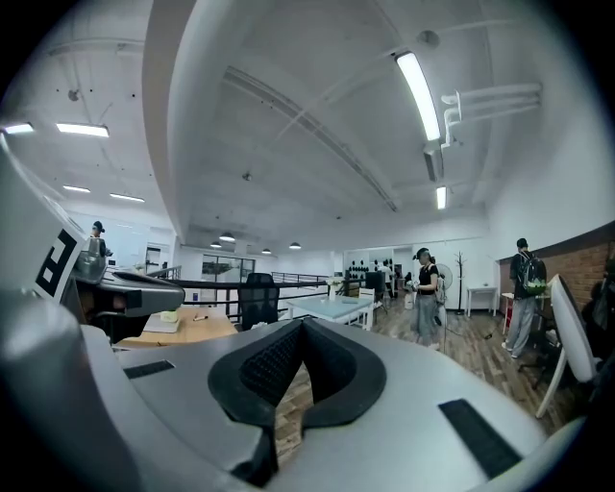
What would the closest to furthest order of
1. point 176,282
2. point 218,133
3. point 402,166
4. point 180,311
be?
point 180,311
point 176,282
point 218,133
point 402,166

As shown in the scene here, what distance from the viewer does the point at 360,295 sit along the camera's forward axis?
10.429 feet

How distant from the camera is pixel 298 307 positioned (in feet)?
6.065

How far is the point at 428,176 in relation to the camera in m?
2.701

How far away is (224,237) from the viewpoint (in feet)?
15.071

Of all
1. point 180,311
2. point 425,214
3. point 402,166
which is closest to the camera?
point 180,311

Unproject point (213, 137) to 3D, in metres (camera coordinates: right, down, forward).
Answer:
(-1.754, -2.139, 2.153)

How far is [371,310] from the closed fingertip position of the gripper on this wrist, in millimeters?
2607

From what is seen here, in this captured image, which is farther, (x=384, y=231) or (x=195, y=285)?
(x=384, y=231)

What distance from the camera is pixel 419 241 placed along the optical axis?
421.4 centimetres

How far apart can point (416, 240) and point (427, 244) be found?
38.3 centimetres

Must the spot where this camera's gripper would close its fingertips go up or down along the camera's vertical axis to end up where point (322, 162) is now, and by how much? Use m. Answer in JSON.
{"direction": "up", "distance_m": 1.956}

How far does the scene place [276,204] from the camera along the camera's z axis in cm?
514.3

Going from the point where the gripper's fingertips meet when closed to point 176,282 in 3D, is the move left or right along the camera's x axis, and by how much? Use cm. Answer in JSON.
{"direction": "left", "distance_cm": 133.7}

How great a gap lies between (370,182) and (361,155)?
990 mm

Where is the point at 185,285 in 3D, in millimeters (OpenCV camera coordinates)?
(-1266, 403, 1283)

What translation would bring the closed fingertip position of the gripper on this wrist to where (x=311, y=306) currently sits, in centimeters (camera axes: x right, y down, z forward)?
(10.6, 72.8, 178.2)

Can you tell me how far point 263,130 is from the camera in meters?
2.125

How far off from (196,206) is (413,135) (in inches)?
275.08

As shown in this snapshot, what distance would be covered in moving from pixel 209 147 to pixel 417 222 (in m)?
6.325

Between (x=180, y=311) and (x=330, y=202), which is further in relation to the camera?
(x=330, y=202)

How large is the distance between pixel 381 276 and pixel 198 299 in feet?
29.265

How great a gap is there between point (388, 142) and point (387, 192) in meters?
1.750

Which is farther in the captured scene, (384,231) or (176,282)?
(384,231)

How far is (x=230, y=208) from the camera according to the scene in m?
5.359

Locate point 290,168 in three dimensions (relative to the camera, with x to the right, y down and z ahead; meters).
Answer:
(-0.329, -1.900, 3.221)

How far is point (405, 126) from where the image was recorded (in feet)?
5.488
